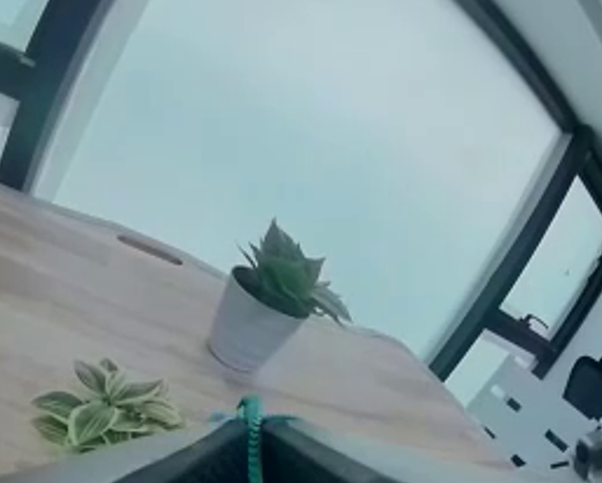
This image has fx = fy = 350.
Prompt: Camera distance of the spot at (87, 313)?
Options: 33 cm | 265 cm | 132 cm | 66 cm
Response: 33 cm

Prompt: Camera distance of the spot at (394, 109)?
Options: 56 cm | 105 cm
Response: 105 cm

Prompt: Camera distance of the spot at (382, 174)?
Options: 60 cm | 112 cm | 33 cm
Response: 112 cm

